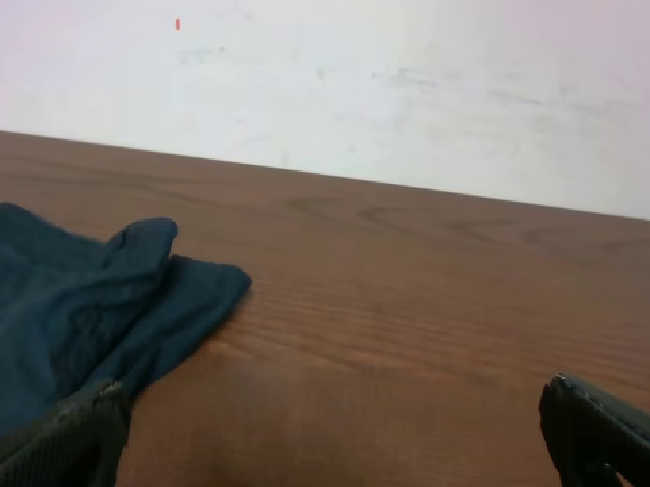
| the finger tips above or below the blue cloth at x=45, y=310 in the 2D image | Below. |
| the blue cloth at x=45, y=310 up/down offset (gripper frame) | 6.9 centimeters down. |
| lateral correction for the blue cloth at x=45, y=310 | 16.3 centimeters left. |
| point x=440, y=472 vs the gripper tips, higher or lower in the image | Lower. |
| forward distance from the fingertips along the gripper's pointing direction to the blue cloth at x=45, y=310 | 13.2 centimeters. |
